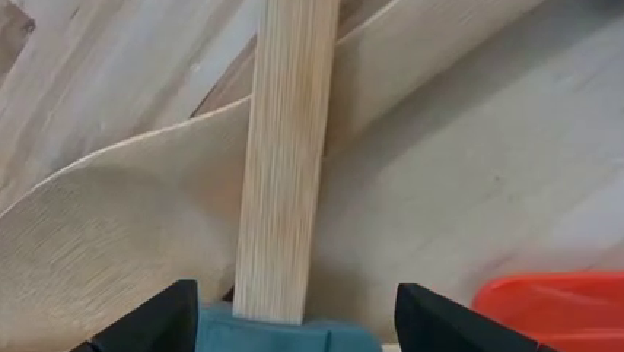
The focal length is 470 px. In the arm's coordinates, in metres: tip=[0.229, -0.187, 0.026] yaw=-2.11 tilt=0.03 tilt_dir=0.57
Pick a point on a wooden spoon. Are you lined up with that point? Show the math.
Wooden spoon: at (102, 234)
Spot straight below the gripper: (293, 290)
Offset right in the picture ≈ -0.055 m
Offset up in the picture ≈ 0.007 m
Picture right, in the arm's axes = (cos(yaw), sin(yaw)) = (cos(-2.11), sin(-2.11)) = (-0.513, -0.858)
Picture up, in the arm's axes = (-sin(yaw), cos(yaw)) = (0.858, -0.513)
Move = offset right * picture right + offset up * picture up = -0.055 * (-0.513, -0.858) + 0.007 * (0.858, -0.513) = (0.034, 0.044) m
Target = tip + move = (0.229, -0.187) + (0.034, 0.044) = (0.263, -0.143) m
Distance to move = sqrt(0.034^2 + 0.044^2) = 0.056 m
Lined up (within 0.02 m)? 0.056 >= 0.02, so no
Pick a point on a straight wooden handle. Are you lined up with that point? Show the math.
Straight wooden handle: at (287, 132)
Spot straight below the gripper: (293, 290)
Offset right in the picture ≈ -0.002 m
Offset up in the picture ≈ 0.038 m
Picture right, in the arm's axes = (cos(yaw), sin(yaw)) = (cos(-2.11), sin(-2.11)) = (-0.513, -0.858)
Picture up, in the arm's axes = (-sin(yaw), cos(yaw)) = (0.858, -0.513)
Move = offset right * picture right + offset up * picture up = -0.002 * (-0.513, -0.858) + 0.038 * (0.858, -0.513) = (0.034, -0.018) m
Target = tip + move = (0.229, -0.187) + (0.034, -0.018) = (0.263, -0.205) m
Distance to move = sqrt(0.034^2 + (-0.018)^2) = 0.038 m
Lined up (within 0.02 m)? 0.038 >= 0.02, so no
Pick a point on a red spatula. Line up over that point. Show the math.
Red spatula: at (605, 322)
Spot straight below the gripper: (293, 290)
Offset right in the picture ≈ 0.081 m
Offset up in the picture ≈ -0.010 m
Picture right, in the arm's axes = (cos(yaw), sin(yaw)) = (cos(-2.11), sin(-2.11)) = (-0.513, -0.858)
Picture up, in the arm's axes = (-sin(yaw), cos(yaw)) = (0.858, -0.513)
Move = offset right * picture right + offset up * picture up = 0.081 * (-0.513, -0.858) + (-0.010) * (0.858, -0.513) = (-0.050, -0.064) m
Target = tip + move = (0.229, -0.187) + (-0.050, -0.064) = (0.179, -0.251) m
Distance to move = sqrt((-0.050)^2 + (-0.064)^2) = 0.081 m
Lined up already (within 0.02 m)? 0.081 >= 0.02, so no
